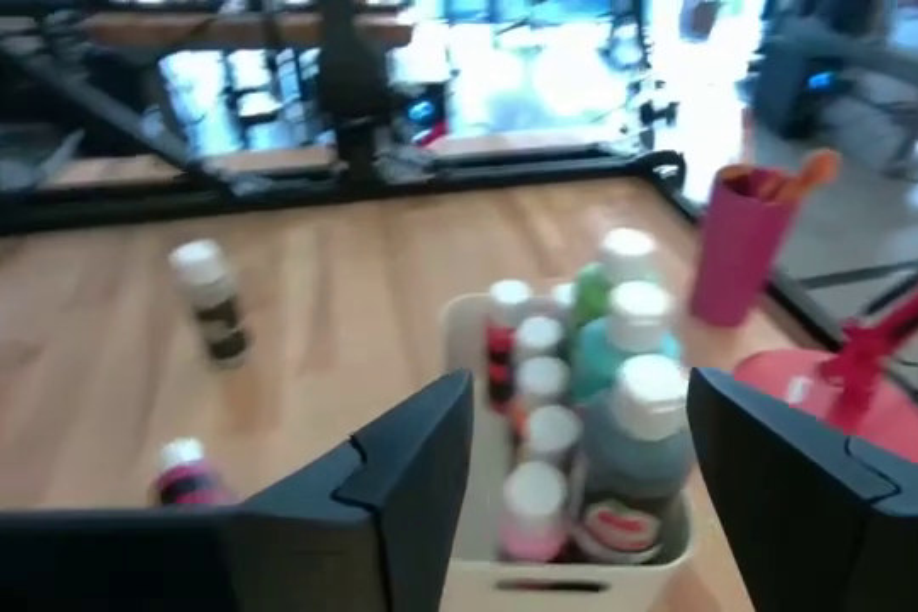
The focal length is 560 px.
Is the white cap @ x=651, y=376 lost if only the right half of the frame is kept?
no
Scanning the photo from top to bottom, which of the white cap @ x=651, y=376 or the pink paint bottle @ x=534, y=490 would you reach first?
the white cap
